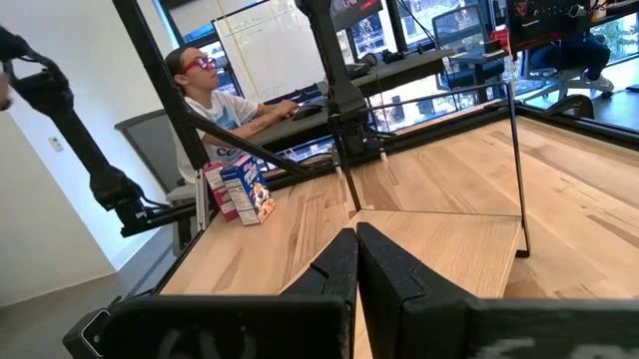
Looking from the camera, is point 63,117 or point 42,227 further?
point 42,227

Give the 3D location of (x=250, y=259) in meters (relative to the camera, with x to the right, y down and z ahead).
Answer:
(-0.123, 0.129, 0.519)

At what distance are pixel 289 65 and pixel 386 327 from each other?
11.896ft

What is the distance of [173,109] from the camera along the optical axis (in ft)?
2.406

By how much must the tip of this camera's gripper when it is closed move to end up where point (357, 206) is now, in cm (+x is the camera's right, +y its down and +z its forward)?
(4.0, 2.6, 41.7)

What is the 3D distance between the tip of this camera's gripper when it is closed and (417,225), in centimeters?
27.8

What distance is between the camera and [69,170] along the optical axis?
2.776m

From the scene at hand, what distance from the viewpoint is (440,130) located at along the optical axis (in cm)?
77.6

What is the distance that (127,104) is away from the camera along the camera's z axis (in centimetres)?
321.4

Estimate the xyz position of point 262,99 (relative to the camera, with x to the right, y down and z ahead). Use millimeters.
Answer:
(-714, -892, 3570)

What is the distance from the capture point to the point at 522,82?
10.887 feet

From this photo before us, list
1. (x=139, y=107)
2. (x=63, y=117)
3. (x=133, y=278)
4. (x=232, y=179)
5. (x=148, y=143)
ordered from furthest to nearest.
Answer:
(x=139, y=107) > (x=133, y=278) > (x=148, y=143) > (x=63, y=117) > (x=232, y=179)

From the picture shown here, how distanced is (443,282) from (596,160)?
0.535 metres

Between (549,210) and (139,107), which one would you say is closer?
(549,210)

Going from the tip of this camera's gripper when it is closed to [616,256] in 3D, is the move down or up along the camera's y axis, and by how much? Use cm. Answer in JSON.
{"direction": "down", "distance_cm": 5.3}

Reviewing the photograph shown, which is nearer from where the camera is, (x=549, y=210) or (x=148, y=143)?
(x=549, y=210)

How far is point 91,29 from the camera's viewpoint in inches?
117.55

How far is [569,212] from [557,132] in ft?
0.910

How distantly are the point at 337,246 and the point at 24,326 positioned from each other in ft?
11.957

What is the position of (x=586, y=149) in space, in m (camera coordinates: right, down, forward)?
(0.401, -0.048, 0.494)

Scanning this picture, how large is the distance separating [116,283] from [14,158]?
1285 mm

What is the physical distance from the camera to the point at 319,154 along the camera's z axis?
92.8 centimetres

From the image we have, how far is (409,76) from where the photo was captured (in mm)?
1113

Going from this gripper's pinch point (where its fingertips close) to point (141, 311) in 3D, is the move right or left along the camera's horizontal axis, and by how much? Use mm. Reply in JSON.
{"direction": "left", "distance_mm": 31}

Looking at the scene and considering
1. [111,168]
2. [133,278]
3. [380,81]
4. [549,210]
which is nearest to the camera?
[549,210]

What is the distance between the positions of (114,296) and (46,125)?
1549mm

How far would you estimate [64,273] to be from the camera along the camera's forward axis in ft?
9.611
